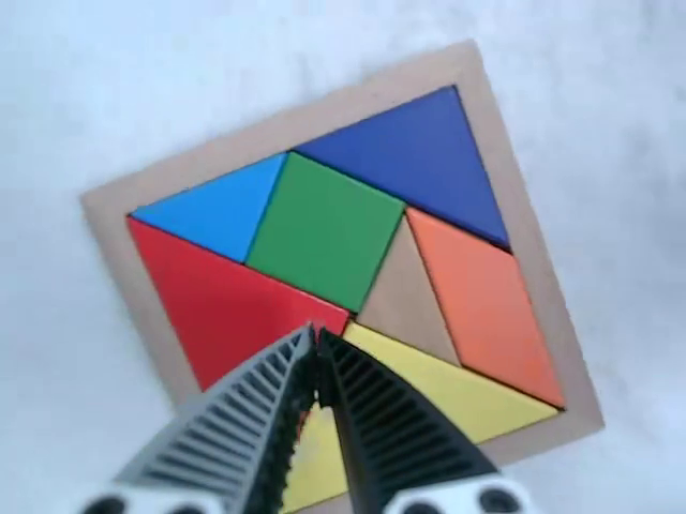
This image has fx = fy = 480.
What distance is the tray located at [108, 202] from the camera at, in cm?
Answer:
roughly 13.4 cm
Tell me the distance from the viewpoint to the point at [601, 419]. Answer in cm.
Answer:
roughly 14.6 cm
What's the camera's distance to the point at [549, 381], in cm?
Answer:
roughly 14.3 cm
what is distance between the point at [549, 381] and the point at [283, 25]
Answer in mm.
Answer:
roughly 128 mm
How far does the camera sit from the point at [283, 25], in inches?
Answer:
roughly 5.4 in
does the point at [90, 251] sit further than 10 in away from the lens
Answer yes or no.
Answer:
no
